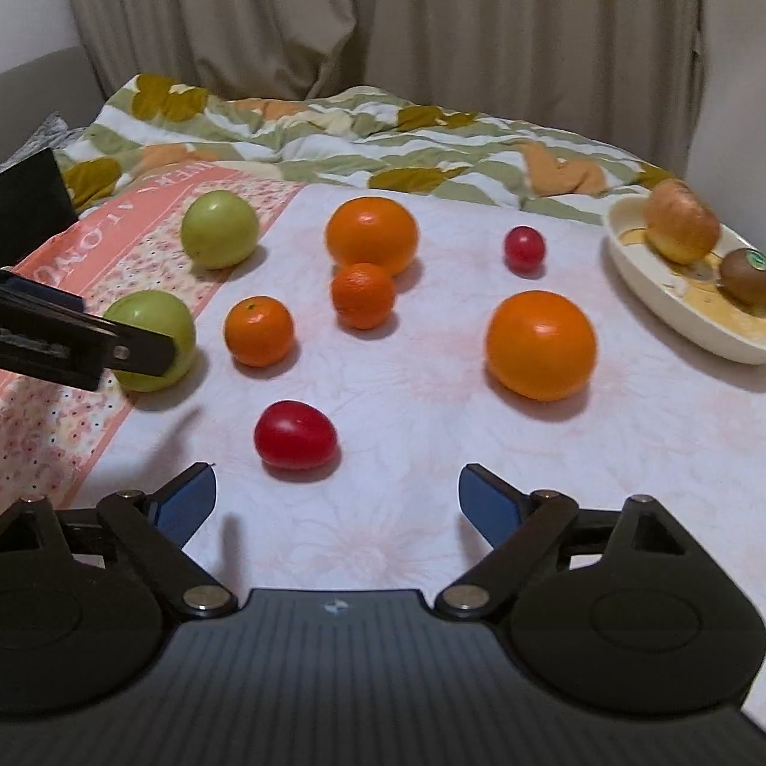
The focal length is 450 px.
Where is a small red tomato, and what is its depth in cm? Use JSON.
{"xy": [293, 437], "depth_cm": 17.7}
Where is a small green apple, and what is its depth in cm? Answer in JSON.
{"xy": [221, 226], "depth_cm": 27.1}
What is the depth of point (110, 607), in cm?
4.9
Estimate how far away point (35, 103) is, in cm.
103.9
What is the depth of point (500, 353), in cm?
20.0
